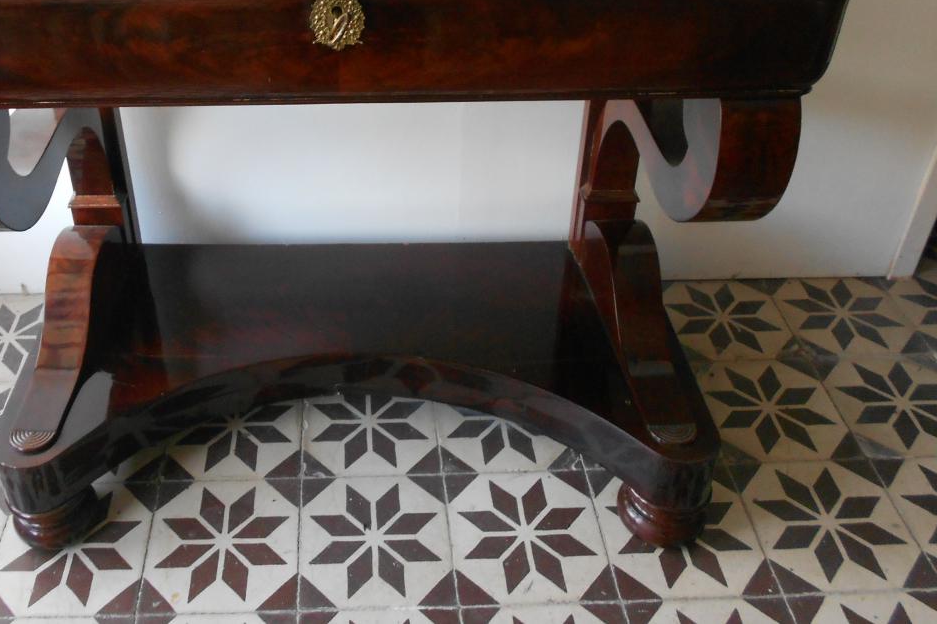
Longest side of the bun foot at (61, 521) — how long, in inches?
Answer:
Roughly 4.6 in.
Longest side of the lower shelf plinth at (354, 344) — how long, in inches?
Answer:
Roughly 35.6 in.
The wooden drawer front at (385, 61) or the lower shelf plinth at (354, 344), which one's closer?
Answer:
The wooden drawer front.
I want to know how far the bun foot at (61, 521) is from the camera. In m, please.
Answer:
Roughly 1.692 m.
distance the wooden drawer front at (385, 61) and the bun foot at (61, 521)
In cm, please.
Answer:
Roughly 76.8 cm.
